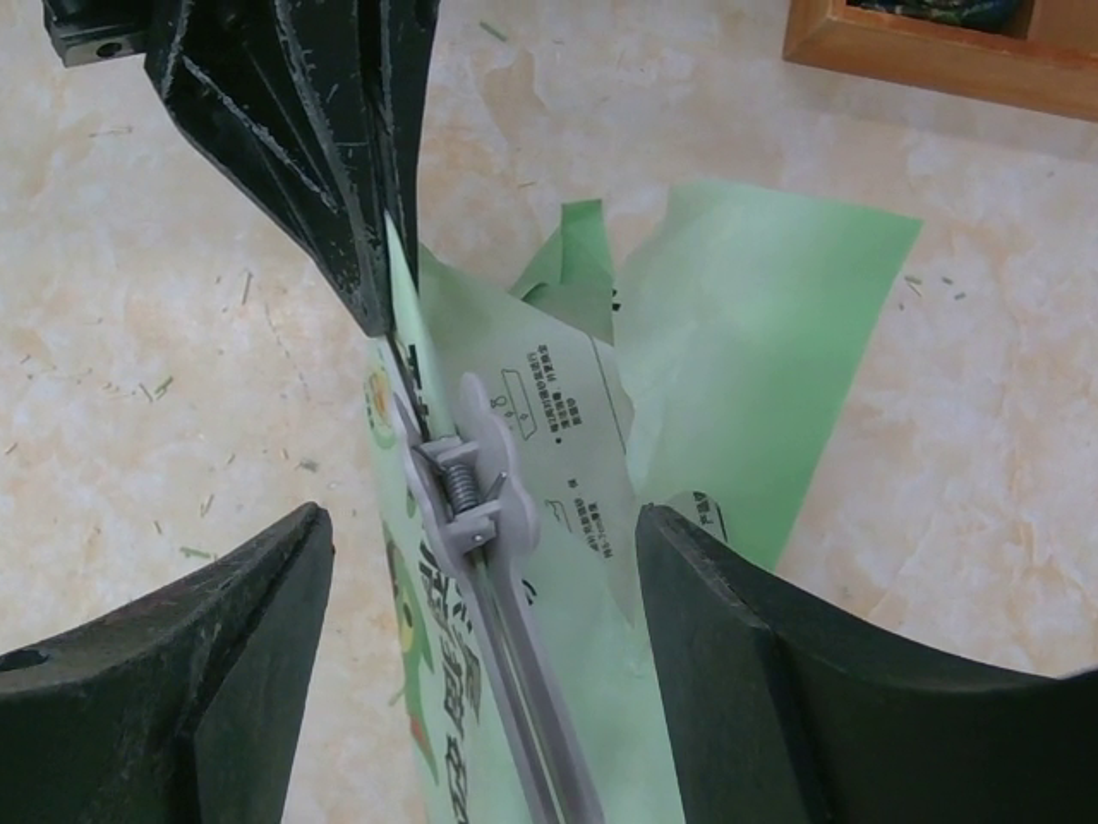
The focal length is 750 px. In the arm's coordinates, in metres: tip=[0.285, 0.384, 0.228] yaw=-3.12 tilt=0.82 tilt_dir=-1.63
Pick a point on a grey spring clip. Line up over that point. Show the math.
Grey spring clip: at (484, 495)
Where the gripper would land: (485, 511)
Error right in the picture ≈ 0.000 m
Error up in the picture ≈ 0.003 m
Picture right, in the arm's axes = (cos(yaw), sin(yaw)) = (cos(-3.12), sin(-3.12)) = (-1.000, -0.022)
Picture up, in the arm's axes = (-sin(yaw), cos(yaw)) = (0.022, -1.000)
Move = error right × picture right + error up × picture up = 0.000 × (-1.000, -0.022) + 0.003 × (0.022, -1.000) = (0.000, -0.003) m
Goal = tip + move = (0.285, 0.384) + (0.000, -0.003) = (0.285, 0.381) m
Distance to move = √(0.000² + (-0.003)²) = 0.003 m
Lined up before the move (within 0.02 m)? 0.003 < 0.02, so yes
